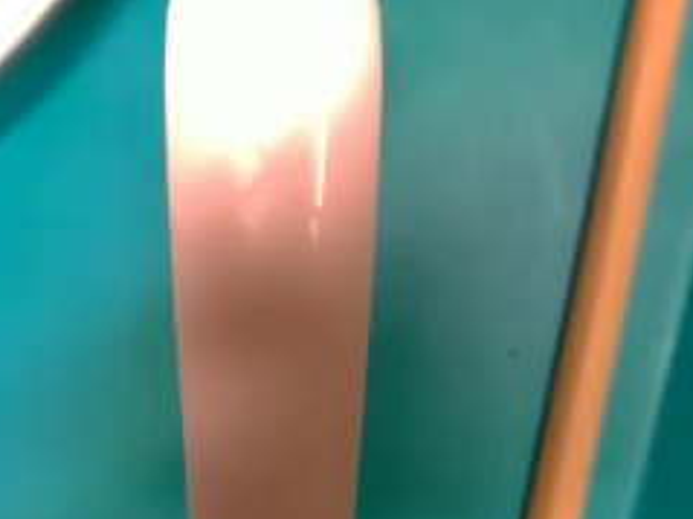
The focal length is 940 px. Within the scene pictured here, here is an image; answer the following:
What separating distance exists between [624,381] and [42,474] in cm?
9.0

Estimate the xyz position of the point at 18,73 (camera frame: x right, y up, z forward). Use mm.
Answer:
(-52, 29, 147)

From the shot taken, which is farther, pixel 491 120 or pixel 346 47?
pixel 491 120

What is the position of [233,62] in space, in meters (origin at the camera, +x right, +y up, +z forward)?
(-0.009, 0.015, 0.074)

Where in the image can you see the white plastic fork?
(274,247)

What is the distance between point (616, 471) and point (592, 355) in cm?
1.8

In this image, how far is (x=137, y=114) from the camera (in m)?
0.147

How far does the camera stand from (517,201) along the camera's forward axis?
14.4 centimetres

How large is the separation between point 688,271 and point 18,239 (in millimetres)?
102

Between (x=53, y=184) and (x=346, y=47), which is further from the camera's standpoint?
(x=53, y=184)

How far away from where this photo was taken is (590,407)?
141 millimetres

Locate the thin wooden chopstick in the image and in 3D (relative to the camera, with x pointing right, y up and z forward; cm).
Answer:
(598, 308), at (3.7, -0.8, 14.2)

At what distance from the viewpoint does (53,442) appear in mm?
143

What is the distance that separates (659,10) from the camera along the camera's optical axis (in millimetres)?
145

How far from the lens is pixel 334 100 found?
74mm

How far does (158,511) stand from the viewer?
14.1 centimetres

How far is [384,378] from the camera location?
142mm

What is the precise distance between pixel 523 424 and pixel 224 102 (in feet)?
0.278
